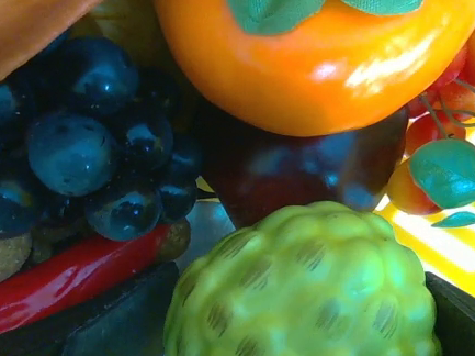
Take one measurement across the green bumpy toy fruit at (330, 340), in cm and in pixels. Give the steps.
Real size ≈ 6.7 cm
Opposite edges: (165, 340), (437, 340)
Size in pixels = 437 - 165 = 272 px
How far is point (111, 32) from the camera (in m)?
0.114
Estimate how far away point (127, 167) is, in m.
0.106
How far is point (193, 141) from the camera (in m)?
0.132
